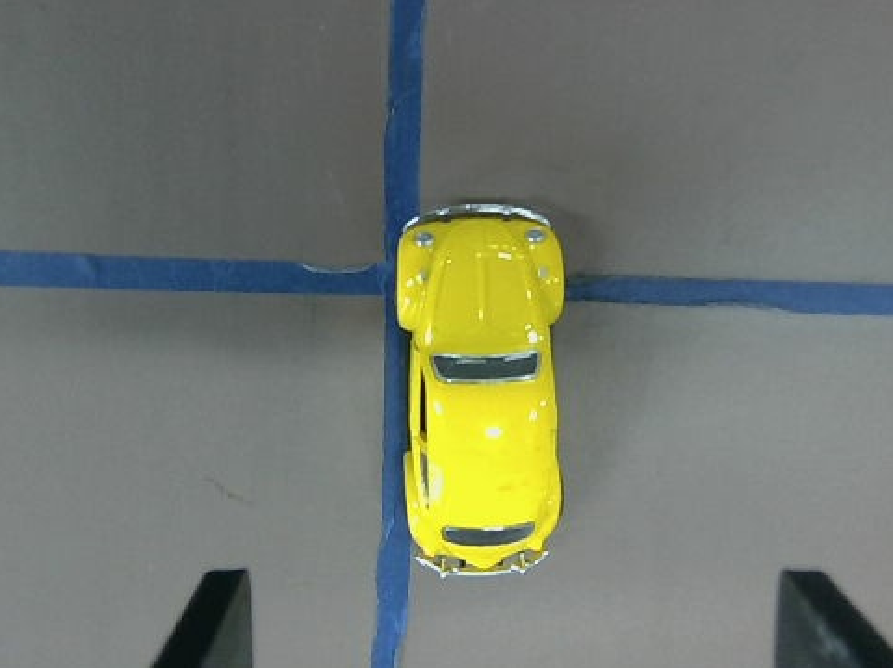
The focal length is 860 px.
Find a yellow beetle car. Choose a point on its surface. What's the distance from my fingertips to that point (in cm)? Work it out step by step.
Where the fingertips would meet: pixel (508, 590), depth ≈ 16.0 cm
Yellow beetle car: pixel (479, 279), depth ≈ 23.5 cm
Forward = object depth − fingertip depth = 23.5 − 16.0 = 7.5 cm
Right of the fingertips ≈ -0.2 cm
Down from the fingertips ≈ -5.8 cm
Straight-line distance = √(forward² + right² + down²) = √(7.5² + (-0.2)² + (-5.8)²) = 9.5 cm
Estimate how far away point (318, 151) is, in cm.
25.3
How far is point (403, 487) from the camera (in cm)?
27.5
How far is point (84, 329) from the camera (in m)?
0.259
